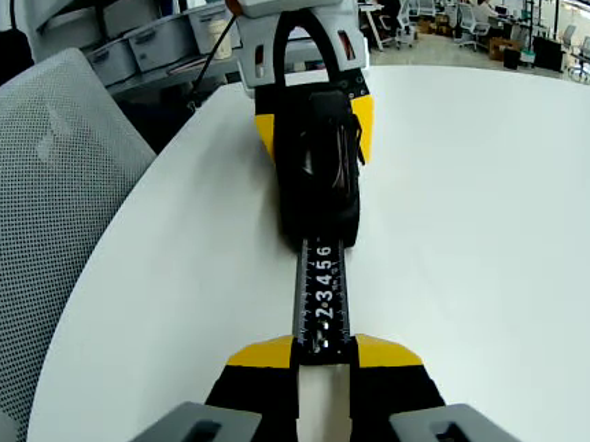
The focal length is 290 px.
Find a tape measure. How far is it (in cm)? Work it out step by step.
Position in the image: (320, 290)
Endpoints: (295, 302), (346, 299)
Size in pixels = √((346 - 295)² + (302 - 299)²) = 51 px
Actual size ≈ 2.4 cm
Depth = focal length × actual size / size in pixels = 290 × 2.4 / 51 = 13.6 cm
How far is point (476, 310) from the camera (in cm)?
13.3
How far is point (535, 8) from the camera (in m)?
3.230
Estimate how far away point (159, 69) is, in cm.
109.0
